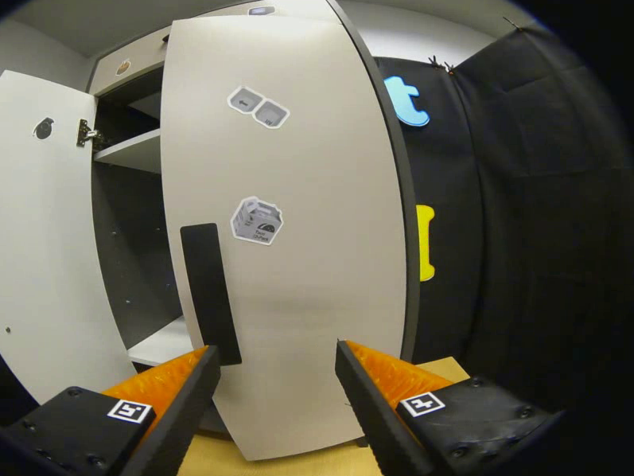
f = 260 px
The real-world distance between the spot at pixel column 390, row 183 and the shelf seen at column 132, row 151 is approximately 44 centimeters.
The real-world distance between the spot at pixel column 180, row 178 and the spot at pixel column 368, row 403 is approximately 30 centimeters.
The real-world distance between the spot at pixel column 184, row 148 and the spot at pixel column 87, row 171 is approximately 24 centimeters.
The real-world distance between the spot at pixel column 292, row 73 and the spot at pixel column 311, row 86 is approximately 3 centimeters.
